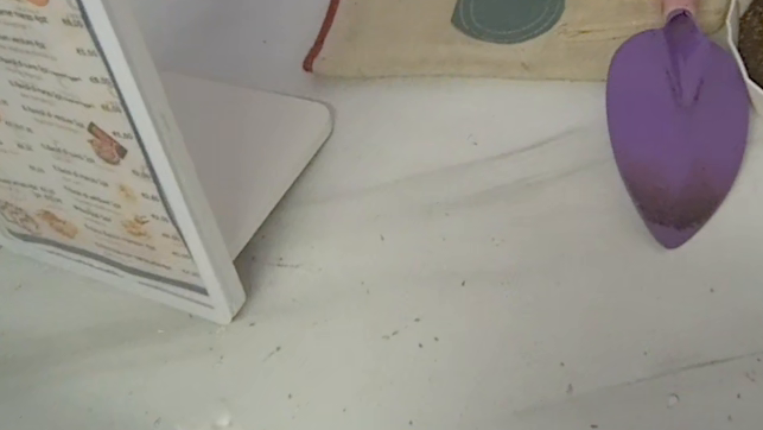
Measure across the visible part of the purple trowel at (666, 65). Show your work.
True size ≈ 6.4 cm
Opposite edges: (606, 84), (724, 48)
Size in the image = √((724 - 606)² + (84 - 48)²) = 123 px
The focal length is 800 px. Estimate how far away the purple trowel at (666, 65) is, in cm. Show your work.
Depth = focal length · true size / size in the image = 800 · 6.4 / 123 = 41.6 cm
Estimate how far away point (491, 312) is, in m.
0.364
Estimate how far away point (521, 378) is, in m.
0.343
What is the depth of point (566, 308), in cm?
35.8
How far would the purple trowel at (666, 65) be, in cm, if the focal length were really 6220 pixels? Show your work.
Depth = focal length · true size / size in the image = 6220 · 6.4 / 123 = 323.6 cm
